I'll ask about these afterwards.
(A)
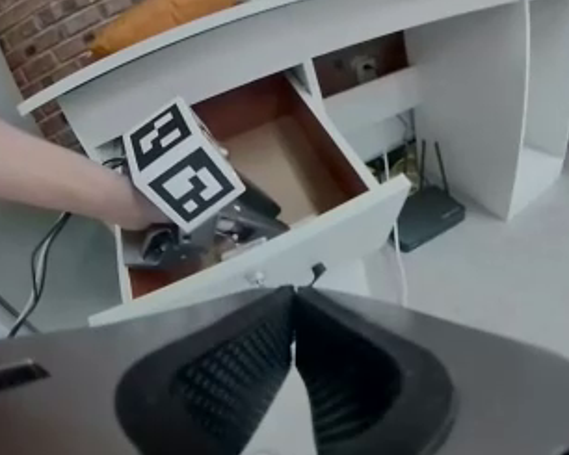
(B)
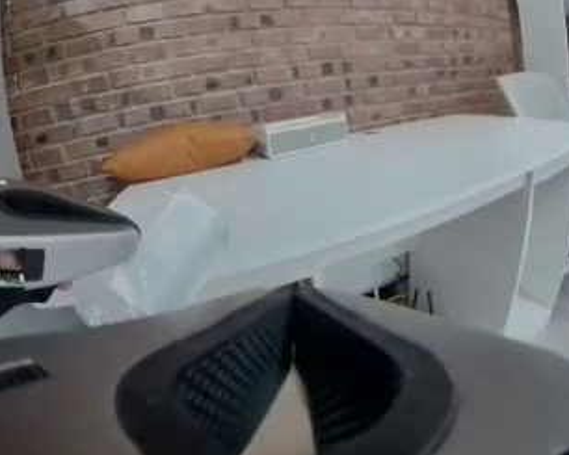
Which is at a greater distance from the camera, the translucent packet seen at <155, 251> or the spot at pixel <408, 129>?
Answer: The spot at pixel <408, 129> is farther.
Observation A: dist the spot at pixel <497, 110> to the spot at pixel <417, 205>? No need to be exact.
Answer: That's roughly 40 cm.
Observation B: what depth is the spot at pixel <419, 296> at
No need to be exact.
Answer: 105 cm.
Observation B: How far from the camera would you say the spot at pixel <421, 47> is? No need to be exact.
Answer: Approximately 86 cm.
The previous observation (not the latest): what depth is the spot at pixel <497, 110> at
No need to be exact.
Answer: 58 cm from the camera.
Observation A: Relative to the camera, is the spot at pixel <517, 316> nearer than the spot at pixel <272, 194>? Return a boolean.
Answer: False
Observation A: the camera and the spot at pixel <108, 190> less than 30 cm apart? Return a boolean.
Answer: True
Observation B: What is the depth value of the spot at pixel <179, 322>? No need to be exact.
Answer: Approximately 9 cm.
